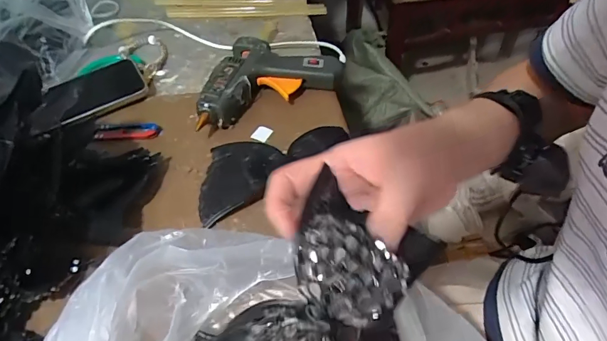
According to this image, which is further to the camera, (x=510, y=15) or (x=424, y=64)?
(x=424, y=64)

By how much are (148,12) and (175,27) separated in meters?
0.105

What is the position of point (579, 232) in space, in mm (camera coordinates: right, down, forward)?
(202, 46, 295)

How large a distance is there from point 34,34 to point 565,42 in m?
0.646

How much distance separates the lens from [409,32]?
4.375 ft

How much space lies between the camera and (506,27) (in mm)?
1403

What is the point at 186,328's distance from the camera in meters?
0.330

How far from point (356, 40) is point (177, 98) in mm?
853

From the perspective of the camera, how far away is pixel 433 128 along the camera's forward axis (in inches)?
10.77

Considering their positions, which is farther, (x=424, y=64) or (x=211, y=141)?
(x=424, y=64)

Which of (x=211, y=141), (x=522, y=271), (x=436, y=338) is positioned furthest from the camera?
(x=211, y=141)

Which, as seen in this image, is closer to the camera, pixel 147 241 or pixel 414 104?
pixel 147 241

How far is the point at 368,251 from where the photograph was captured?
190 millimetres

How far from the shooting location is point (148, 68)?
57.9 cm

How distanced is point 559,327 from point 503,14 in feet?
4.132

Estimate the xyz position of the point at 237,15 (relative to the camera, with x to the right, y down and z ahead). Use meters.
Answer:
(-0.111, -0.264, 0.686)

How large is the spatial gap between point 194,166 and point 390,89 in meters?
0.847

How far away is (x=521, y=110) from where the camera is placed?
0.328 metres

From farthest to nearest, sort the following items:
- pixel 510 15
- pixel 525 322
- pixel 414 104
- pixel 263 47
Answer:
pixel 510 15 > pixel 414 104 > pixel 263 47 > pixel 525 322

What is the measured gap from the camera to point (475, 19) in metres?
1.312

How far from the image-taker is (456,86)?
1631mm

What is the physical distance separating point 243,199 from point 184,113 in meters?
0.178

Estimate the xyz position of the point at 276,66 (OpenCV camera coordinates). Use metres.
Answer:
(-0.036, -0.140, 0.539)
